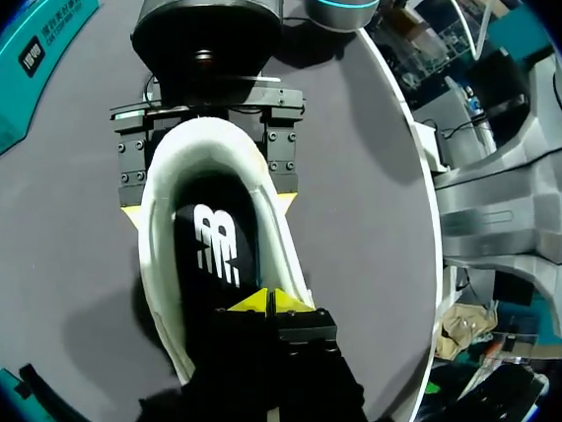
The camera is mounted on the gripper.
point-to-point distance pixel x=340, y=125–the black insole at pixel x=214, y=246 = 20.6 cm
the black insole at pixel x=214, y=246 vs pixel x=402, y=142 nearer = the black insole at pixel x=214, y=246
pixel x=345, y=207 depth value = 22.3 cm
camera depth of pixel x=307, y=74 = 23.8 cm
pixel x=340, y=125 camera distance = 24.0 cm
